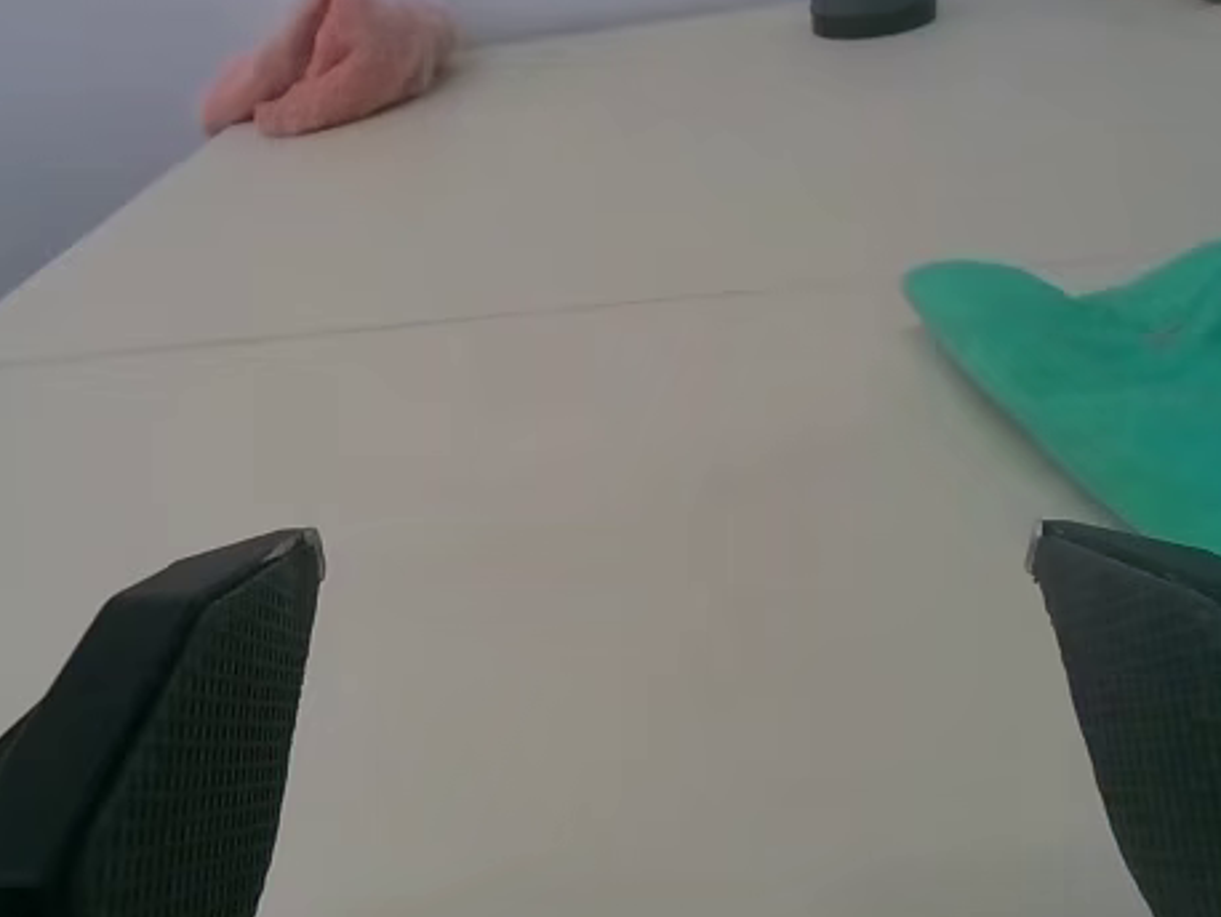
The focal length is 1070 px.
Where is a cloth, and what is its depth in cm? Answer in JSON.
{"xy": [355, 54], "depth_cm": 57.6}
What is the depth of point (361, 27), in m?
0.576
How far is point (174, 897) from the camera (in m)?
0.068
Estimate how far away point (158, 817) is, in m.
0.066
